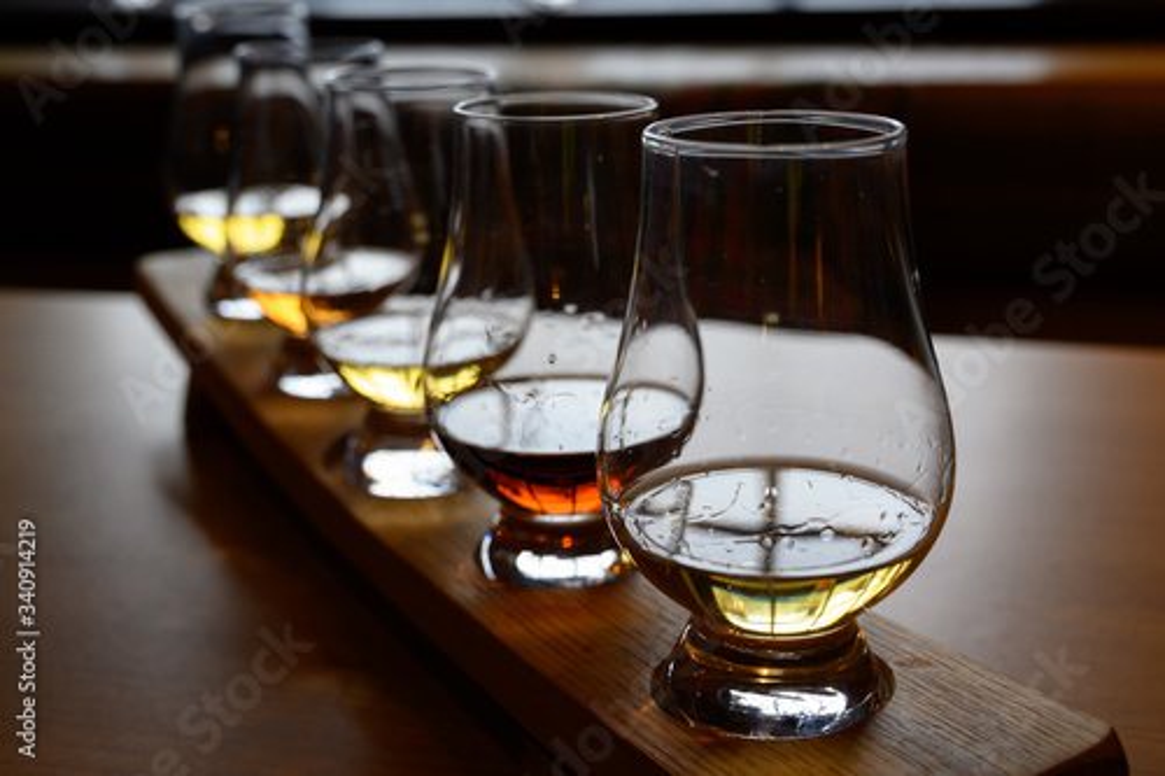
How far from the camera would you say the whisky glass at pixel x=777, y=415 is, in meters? 0.437 meters
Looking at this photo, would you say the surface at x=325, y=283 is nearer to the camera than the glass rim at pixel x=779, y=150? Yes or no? no
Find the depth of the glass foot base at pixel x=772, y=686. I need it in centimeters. 43.7 centimeters
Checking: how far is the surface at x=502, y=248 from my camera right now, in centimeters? 50.6 centimeters
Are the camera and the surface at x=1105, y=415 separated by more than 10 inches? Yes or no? yes
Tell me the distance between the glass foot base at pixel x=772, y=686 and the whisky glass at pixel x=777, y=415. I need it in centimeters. 5.1 centimeters
